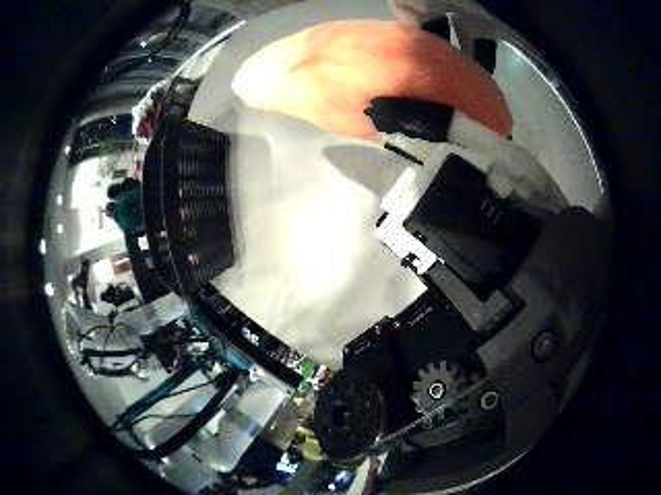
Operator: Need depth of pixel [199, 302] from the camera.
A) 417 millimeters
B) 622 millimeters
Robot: A
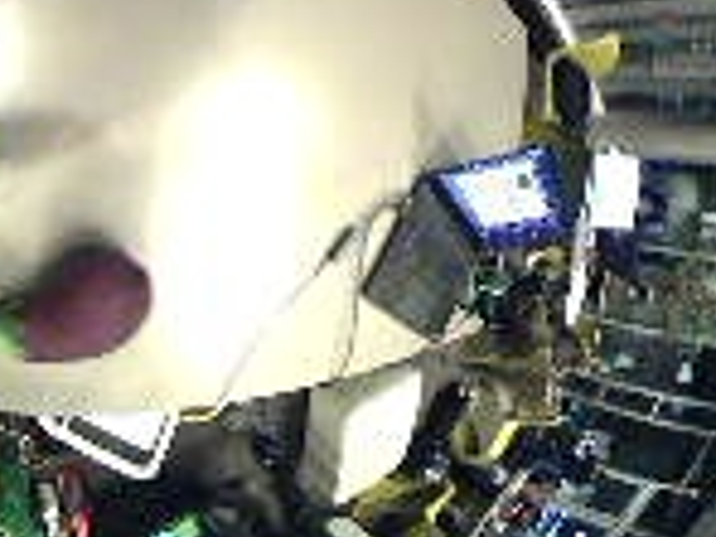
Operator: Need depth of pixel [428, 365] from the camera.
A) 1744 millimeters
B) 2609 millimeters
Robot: B
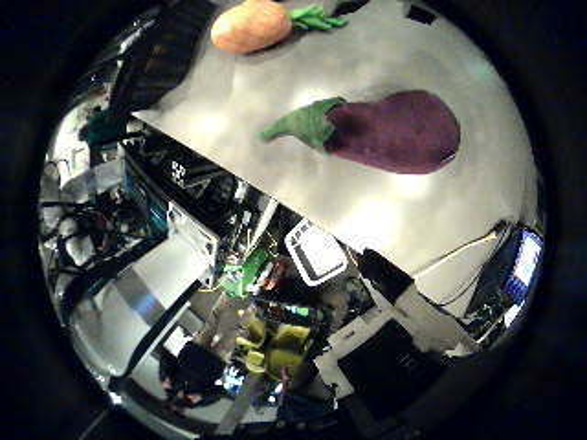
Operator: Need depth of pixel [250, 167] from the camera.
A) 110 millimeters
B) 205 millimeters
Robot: B
